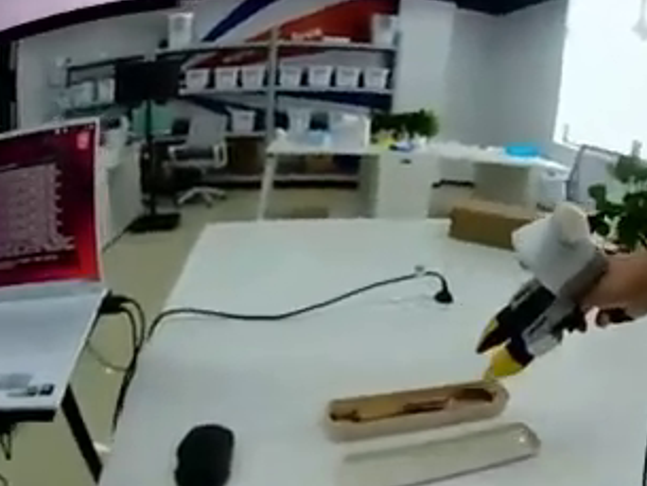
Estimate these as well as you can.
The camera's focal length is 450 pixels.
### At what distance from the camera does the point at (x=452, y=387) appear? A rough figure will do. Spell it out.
five hundred forty-two millimetres

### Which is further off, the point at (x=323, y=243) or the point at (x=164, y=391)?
the point at (x=323, y=243)

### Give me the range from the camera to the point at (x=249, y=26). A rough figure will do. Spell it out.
five thousand nine hundred thirty-two millimetres

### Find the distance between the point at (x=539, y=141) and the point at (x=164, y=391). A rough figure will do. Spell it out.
five thousand three hundred seventy-seven millimetres

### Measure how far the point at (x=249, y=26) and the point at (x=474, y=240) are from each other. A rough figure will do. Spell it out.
five thousand eight hundred eighty-six millimetres

